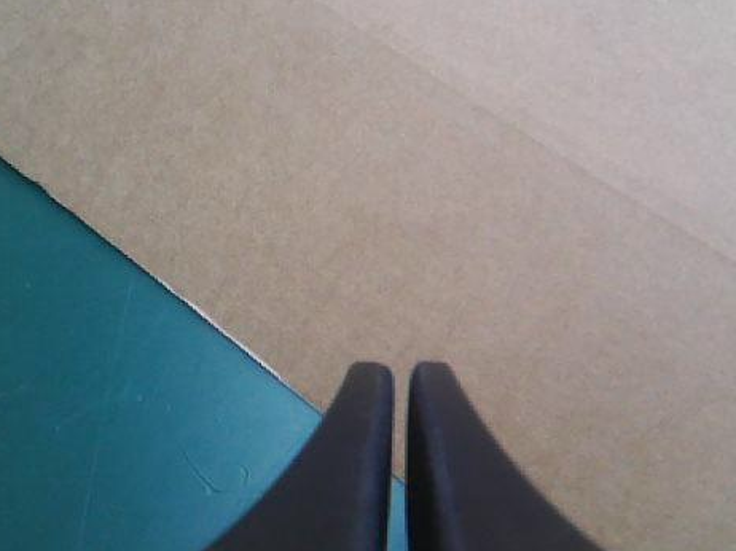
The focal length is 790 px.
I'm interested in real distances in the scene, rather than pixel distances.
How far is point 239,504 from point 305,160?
0.343 ft

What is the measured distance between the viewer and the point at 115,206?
251 millimetres

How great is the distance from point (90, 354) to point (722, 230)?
192 millimetres

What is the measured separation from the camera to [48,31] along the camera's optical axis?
0.899 feet

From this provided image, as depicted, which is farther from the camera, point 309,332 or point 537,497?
point 309,332

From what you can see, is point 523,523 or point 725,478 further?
point 725,478

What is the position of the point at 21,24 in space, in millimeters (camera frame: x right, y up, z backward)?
(-121, 88, -276)

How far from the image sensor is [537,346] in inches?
8.98

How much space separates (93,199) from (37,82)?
5.1 centimetres

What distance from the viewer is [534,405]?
0.22 m

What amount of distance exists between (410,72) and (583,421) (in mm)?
125

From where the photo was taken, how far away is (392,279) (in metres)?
0.24

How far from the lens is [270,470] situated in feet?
0.73

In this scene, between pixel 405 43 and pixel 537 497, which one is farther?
pixel 405 43

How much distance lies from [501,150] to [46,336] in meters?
0.15

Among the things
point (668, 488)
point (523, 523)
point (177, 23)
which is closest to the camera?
point (523, 523)

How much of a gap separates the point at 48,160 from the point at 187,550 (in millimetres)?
130

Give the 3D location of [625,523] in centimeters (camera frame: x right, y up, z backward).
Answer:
(6.7, -6.4, -21.1)

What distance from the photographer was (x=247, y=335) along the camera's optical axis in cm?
23.4

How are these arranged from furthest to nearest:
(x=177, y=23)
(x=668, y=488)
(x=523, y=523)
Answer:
(x=177, y=23) > (x=668, y=488) > (x=523, y=523)

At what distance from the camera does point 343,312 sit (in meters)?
0.23

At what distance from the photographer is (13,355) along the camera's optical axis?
0.779 feet

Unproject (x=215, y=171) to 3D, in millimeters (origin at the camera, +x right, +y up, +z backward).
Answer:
(-49, 34, -253)
